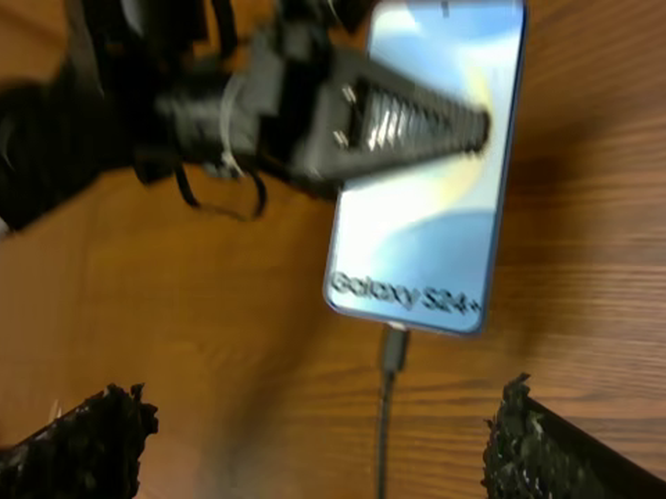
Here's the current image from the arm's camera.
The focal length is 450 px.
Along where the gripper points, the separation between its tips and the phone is 0.122 m.
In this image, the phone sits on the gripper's right.
